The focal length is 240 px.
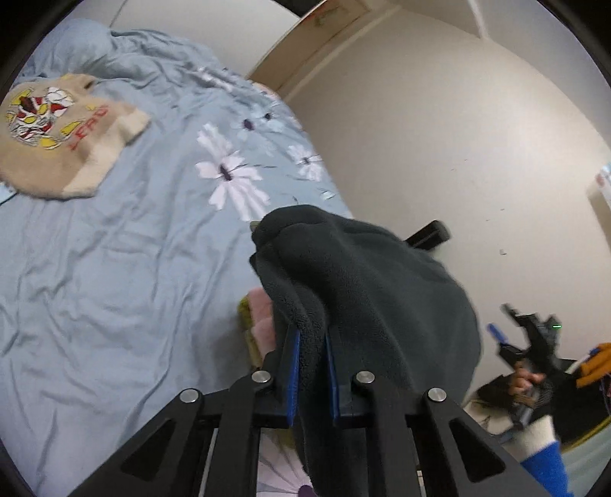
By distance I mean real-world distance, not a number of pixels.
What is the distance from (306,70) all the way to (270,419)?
141.10 inches

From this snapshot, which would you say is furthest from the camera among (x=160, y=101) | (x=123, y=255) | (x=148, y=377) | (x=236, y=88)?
(x=236, y=88)

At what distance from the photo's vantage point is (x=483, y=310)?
1.266 metres

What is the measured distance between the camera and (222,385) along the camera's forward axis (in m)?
0.257

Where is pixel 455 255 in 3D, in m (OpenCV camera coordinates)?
(1.032, -0.081, 1.419)

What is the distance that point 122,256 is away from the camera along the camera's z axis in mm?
221

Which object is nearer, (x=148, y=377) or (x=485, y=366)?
(x=148, y=377)

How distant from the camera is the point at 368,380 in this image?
71 mm

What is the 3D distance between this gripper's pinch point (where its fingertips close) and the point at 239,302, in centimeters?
22.1

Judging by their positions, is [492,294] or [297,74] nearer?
[492,294]

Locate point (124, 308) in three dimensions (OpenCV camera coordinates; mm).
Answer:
(-210, 47, 205)

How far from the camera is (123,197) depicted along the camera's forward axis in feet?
0.797

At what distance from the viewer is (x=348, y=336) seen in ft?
0.395

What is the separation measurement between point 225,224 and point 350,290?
11.88 inches

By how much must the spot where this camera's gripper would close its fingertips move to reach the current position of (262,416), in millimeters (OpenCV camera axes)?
(-14, 12, -68)

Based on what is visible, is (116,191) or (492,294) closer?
(116,191)

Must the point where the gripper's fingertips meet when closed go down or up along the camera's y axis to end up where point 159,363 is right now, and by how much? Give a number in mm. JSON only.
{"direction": "down", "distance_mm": 74}

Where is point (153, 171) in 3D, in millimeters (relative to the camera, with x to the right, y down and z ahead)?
(-241, -150, 285)

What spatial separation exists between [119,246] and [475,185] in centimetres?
185.8

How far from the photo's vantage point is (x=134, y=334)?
20.5 cm

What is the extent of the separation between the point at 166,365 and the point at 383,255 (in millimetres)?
259

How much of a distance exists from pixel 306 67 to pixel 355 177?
2.035 m

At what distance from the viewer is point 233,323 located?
306 millimetres

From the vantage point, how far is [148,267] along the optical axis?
24.5cm

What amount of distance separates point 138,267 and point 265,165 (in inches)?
16.46

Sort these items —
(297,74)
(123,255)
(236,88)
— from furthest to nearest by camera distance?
(297,74) > (236,88) > (123,255)

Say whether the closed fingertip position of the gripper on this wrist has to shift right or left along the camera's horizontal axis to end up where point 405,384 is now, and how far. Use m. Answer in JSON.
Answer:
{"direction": "right", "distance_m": 0.055}
